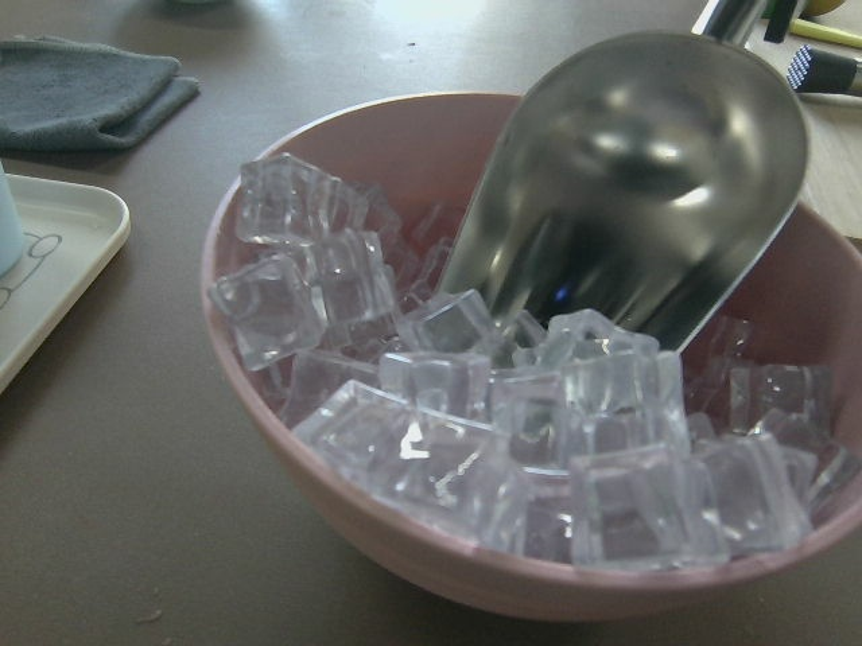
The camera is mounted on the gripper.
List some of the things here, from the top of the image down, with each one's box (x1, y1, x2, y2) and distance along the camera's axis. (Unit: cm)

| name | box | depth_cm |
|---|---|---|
| metal ice scoop | [442, 0, 808, 349] | 20.1 |
| gray cloth | [0, 38, 198, 151] | 40.5 |
| black muddler | [787, 44, 862, 96] | 43.6 |
| pink bowl | [202, 94, 862, 620] | 21.0 |
| light blue cup | [0, 163, 24, 276] | 29.5 |
| white tray | [0, 175, 131, 392] | 32.3 |
| clear ice cube | [730, 365, 831, 433] | 20.0 |
| clear ice cube | [489, 370, 585, 468] | 13.5 |
| clear ice cube | [294, 381, 413, 490] | 13.2 |
| clear ice cube | [695, 433, 812, 556] | 12.0 |
| clear ice cube | [570, 450, 729, 571] | 11.3 |

